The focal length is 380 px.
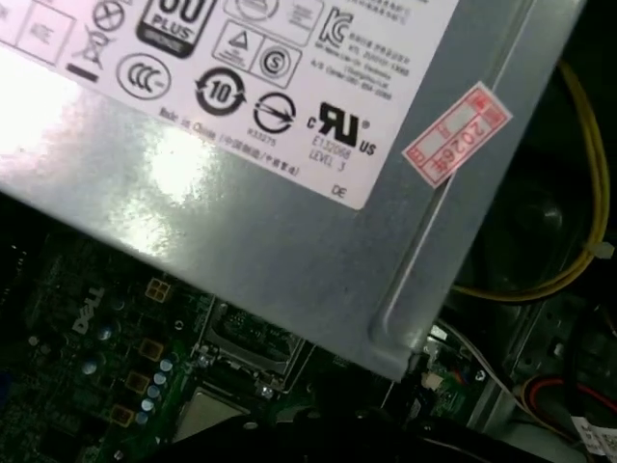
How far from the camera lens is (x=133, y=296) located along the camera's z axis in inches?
7.75

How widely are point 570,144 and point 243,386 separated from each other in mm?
207

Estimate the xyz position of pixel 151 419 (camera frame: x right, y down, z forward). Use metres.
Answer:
(-0.081, 0.095, 0.196)

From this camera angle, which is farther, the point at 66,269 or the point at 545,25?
the point at 66,269

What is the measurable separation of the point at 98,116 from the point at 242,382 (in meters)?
0.169

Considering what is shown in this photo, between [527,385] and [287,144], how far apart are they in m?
0.178

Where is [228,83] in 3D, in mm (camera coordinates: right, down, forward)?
(-11, -22, 53)

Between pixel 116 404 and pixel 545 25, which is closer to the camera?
pixel 545 25

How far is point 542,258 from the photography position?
0.672ft

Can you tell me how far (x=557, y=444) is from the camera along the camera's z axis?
0.206 meters

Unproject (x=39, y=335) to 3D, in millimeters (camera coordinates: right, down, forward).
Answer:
(-141, 52, 197)

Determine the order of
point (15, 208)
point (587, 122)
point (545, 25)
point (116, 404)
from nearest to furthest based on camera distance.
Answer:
point (545, 25) → point (587, 122) → point (15, 208) → point (116, 404)

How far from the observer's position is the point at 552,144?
0.637ft

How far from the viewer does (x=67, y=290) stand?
19.7 cm

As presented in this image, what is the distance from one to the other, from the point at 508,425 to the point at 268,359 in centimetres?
13.7

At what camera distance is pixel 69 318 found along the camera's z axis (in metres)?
0.197

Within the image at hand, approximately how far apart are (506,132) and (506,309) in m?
0.179

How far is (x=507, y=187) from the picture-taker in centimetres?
20.5

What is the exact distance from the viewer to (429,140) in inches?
2.09

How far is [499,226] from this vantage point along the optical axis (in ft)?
0.675

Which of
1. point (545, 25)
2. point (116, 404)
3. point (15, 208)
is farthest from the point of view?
point (116, 404)

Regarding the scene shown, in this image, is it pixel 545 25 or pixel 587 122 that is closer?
pixel 545 25
